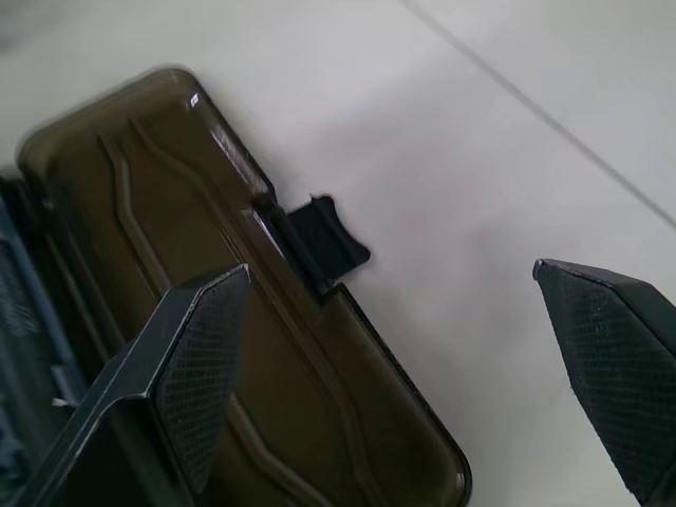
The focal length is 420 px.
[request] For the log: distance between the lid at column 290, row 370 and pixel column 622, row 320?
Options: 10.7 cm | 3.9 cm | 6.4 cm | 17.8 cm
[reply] 10.7 cm
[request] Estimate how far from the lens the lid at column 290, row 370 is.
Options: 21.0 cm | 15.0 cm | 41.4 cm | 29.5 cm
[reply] 15.0 cm
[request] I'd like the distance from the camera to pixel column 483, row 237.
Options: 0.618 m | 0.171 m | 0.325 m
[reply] 0.171 m
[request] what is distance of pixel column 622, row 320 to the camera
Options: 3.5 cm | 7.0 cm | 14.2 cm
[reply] 7.0 cm
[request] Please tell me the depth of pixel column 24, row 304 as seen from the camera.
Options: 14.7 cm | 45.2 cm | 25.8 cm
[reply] 14.7 cm
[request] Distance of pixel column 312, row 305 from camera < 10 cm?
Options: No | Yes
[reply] No
